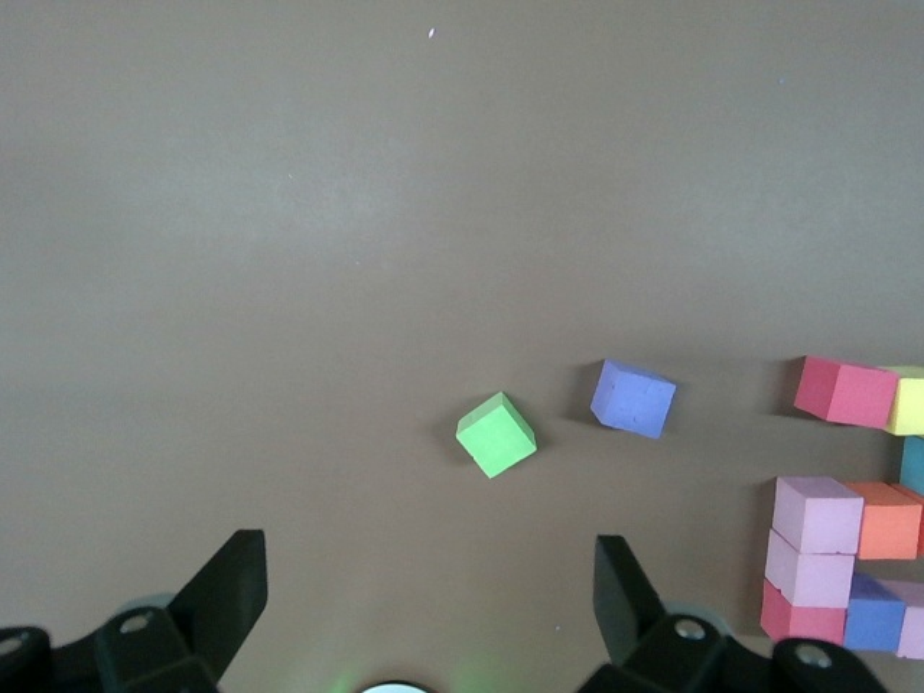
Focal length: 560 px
Is the purple block at (816, 511)'s center x pixel coordinate less than the green cube at (495, 433)'s?
no
Which direction should the green cube at (495, 433) be nudged, left or right, to bring it sideways toward the purple block at (816, 511) in the picture?
right
